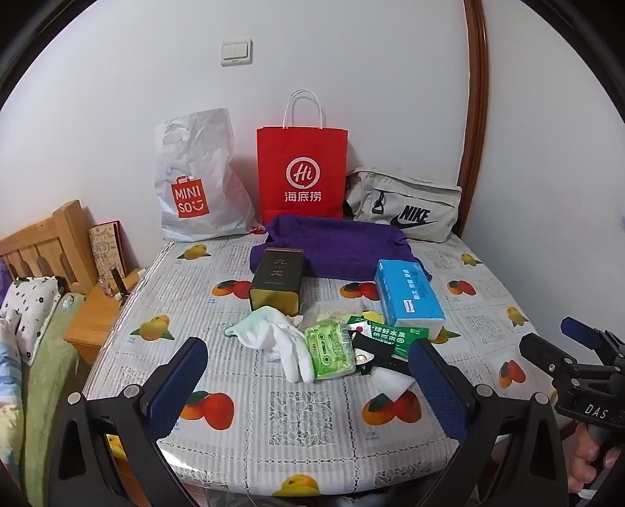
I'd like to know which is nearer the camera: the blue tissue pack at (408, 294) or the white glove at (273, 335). The white glove.
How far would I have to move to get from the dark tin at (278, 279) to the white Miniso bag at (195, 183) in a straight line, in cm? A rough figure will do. 31cm.
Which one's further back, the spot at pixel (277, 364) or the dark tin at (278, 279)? The dark tin at (278, 279).
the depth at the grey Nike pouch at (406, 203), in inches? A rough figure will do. 24in.
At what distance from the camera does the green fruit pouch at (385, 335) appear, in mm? 330mm.
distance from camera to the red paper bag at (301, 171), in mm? 575mm.
